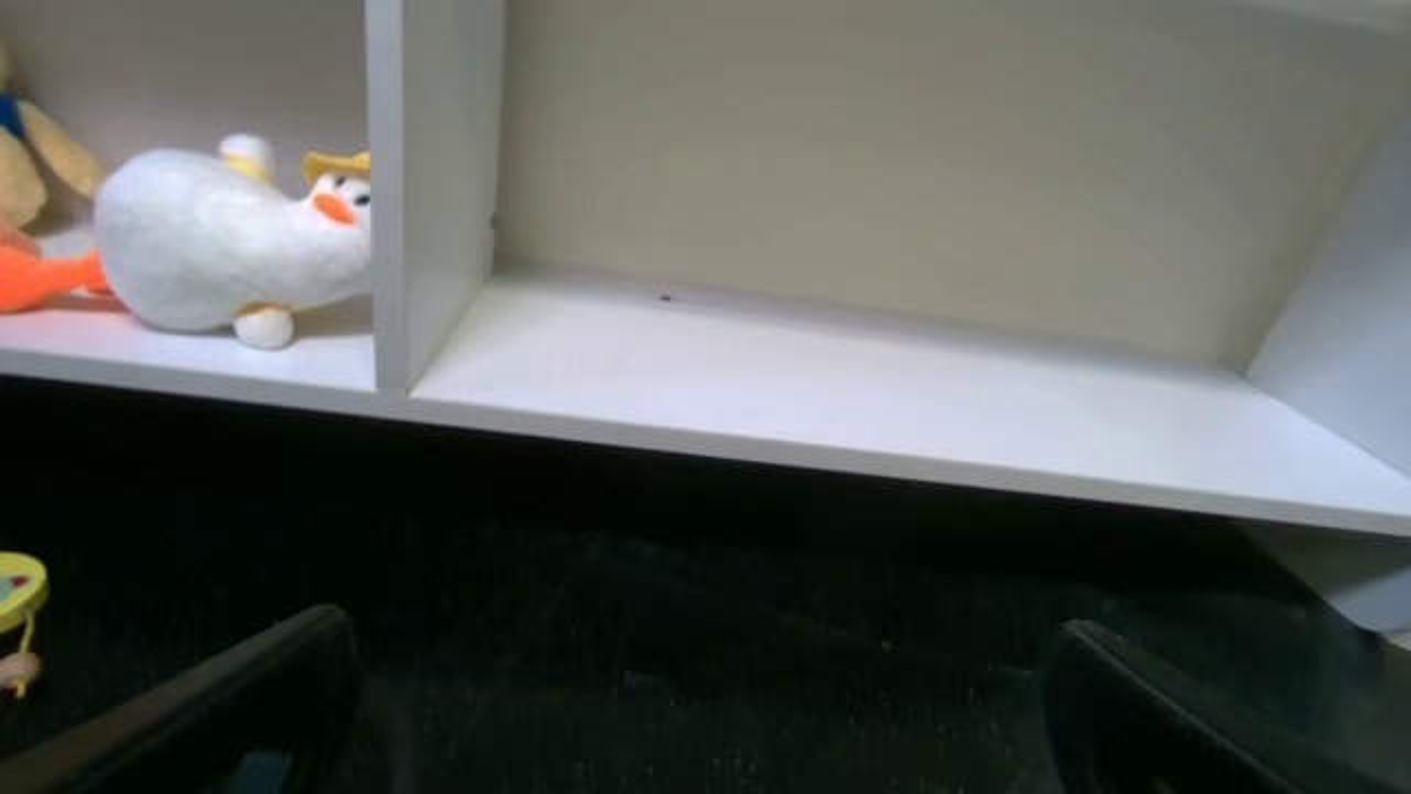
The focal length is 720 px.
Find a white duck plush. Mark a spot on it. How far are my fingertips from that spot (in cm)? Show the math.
Where the fingertips would meet: at (704, 626), depth ≈ 9.9 cm
White duck plush: at (228, 254), depth ≈ 29.3 cm
Ahead = object depth - fingertip depth = 29.3 - 9.9 = 19.4 cm
Right of the fingertips ≈ -19.4 cm
Down from the fingertips ≈ -9.1 cm
Straight-line distance = sqrt(ahead^2 + right^2 + down^2) = sqrt(19.4^2 + (-19.4)^2 + (-9.1)^2) = 28.9 cm
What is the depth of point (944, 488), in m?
0.488
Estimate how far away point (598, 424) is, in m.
0.316
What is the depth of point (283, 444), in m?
0.426
